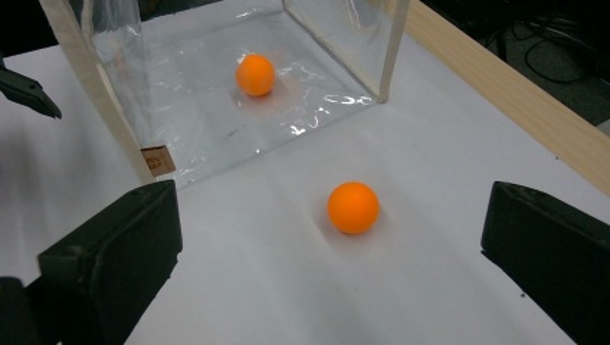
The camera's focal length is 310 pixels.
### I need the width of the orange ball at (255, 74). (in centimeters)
3.7

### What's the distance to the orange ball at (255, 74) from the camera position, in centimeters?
30.5

